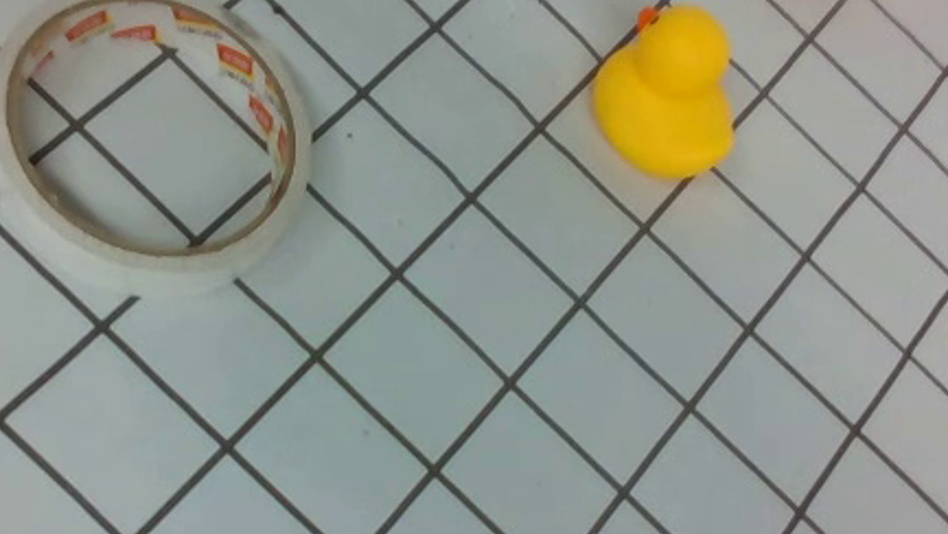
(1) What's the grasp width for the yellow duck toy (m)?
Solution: around 0.041 metres
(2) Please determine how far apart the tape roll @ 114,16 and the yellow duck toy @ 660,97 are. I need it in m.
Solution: around 0.174 metres
